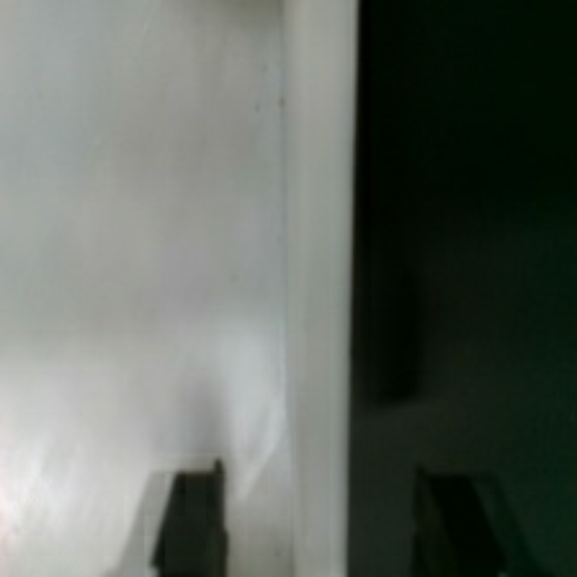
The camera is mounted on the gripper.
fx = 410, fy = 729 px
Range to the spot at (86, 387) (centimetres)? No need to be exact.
It's 9 centimetres away.
